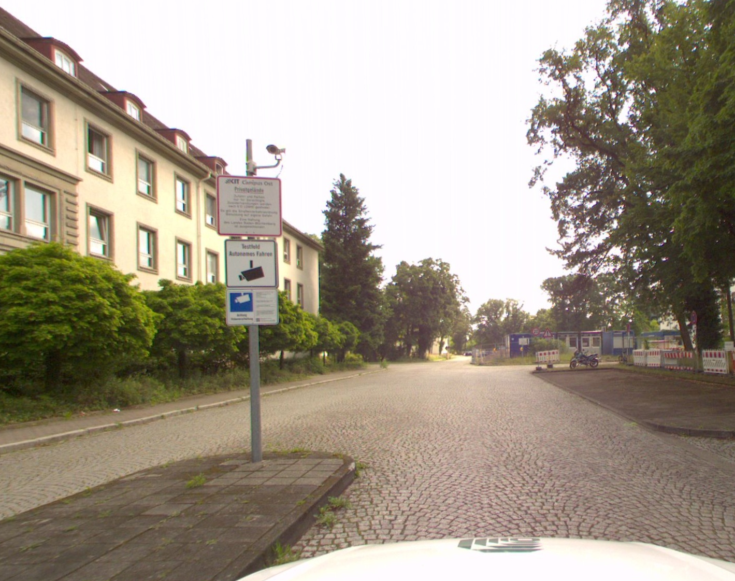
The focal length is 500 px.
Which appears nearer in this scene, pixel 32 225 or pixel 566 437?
pixel 566 437

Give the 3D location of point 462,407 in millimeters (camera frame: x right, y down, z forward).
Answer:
(2559, 3076, 13074)

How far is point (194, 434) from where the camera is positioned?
1083cm

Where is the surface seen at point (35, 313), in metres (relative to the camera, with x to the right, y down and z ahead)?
(-7.60, 0.67, 14.39)

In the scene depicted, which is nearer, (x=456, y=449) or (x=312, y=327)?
(x=456, y=449)

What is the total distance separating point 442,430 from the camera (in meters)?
9.23

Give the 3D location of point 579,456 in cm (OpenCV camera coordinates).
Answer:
(301, 233, 652)

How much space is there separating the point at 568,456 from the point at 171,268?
87.1 feet

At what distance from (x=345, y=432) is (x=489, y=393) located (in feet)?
30.4

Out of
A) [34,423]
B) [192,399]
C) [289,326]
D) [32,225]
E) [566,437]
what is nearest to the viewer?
[566,437]

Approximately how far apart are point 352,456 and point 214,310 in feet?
52.3

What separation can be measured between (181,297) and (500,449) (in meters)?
16.6

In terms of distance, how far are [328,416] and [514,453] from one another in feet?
19.6

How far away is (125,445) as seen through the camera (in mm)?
10153

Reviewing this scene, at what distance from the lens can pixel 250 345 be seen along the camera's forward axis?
1013 inches

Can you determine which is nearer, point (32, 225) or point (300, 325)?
point (32, 225)

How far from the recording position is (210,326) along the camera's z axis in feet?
69.2

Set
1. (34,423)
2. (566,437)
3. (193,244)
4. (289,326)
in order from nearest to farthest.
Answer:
(566,437) < (34,423) < (289,326) < (193,244)

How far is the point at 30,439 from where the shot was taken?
12.0 meters

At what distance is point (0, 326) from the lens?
569 inches

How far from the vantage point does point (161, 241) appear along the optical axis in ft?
95.8

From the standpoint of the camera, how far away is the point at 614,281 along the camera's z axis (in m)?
28.5

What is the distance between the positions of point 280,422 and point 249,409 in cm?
479
